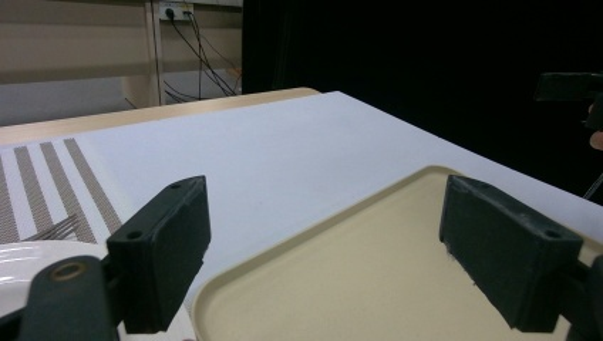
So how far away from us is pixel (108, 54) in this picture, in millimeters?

It's about 1186 millimeters away.

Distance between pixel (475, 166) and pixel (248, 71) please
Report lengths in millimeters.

That's roughly 1278 millimeters.

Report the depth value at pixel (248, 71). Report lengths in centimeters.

Depth: 153.1 centimeters.

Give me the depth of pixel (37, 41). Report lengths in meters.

Estimated at 1.035 meters.

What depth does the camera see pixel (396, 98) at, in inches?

Around 42.9 inches.

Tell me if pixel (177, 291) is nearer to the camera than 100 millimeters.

yes

